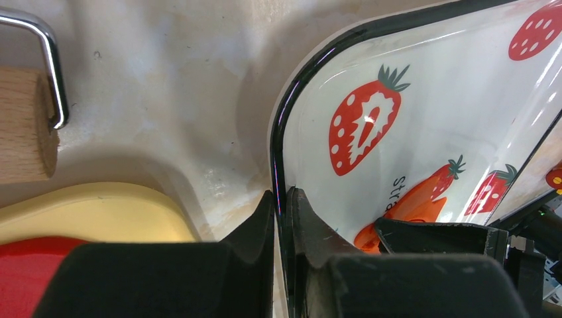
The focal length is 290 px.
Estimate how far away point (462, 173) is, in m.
0.25
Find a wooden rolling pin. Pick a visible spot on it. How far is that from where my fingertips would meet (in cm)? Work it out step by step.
Where the fingertips would meet: at (285, 196), depth ~ 14.9 cm
Wooden rolling pin: at (28, 139), depth ~ 6.9 cm
Forward = object depth - fingertip depth = 6.9 - 14.9 = -8.0 cm
Right of the fingertips ~ -6.3 cm
Down from the fingertips ~ -2.4 cm
Straight-line distance = sqrt(forward**2 + right**2 + down**2) = sqrt((-8.0)**2 + (-6.3)**2 + (-2.4)**2) = 10.5 cm
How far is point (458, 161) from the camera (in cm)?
23.4
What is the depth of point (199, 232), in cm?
15.7
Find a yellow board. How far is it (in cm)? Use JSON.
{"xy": [102, 211], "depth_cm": 11.9}
